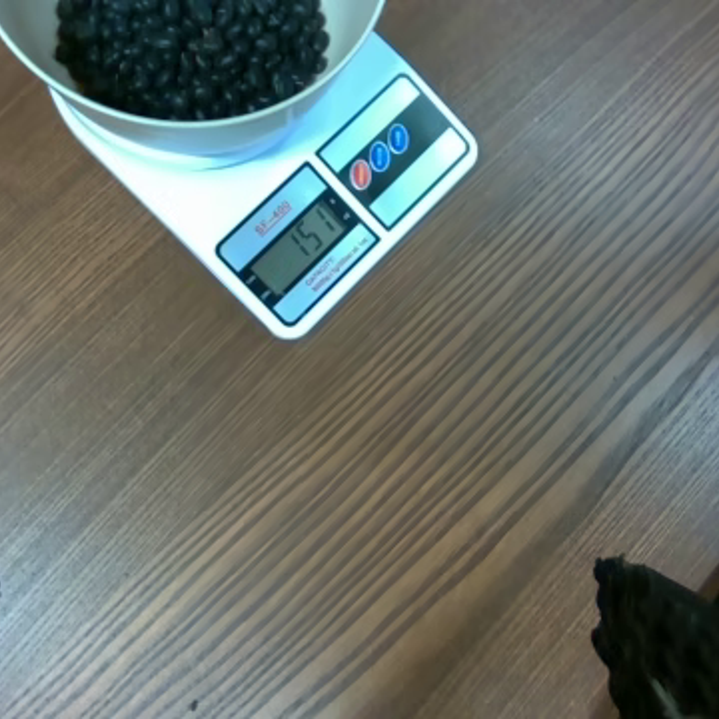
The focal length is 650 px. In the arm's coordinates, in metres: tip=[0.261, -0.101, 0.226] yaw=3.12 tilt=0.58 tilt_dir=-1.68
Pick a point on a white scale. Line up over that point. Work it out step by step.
White scale: pixel (292, 218)
Going straight down, the gripper lands at: (278, 482)
Gap right in the picture: about 0.004 m
Gap up in the picture: about 0.133 m
Picture right, in the arm's axes = (cos(yaw), sin(yaw)) = (cos(3.12), sin(3.12)) = (-1.000, 0.022)
Picture up, in the arm's axes = (-sin(yaw), cos(yaw)) = (-0.022, -1.000)
Move = gap right * picture right + gap up * picture up = 0.004 * (-1.000, 0.022) + 0.133 * (-0.022, -1.000) = (-0.007, -0.133) m
Target = tip + move = (0.261, -0.101) + (-0.007, -0.133) = (0.254, -0.234) m
Distance to move = sqrt((-0.007)^2 + (-0.133)^2) = 0.133 m
Lined up already (within 0.02 m)? 0.133 >= 0.02, so no
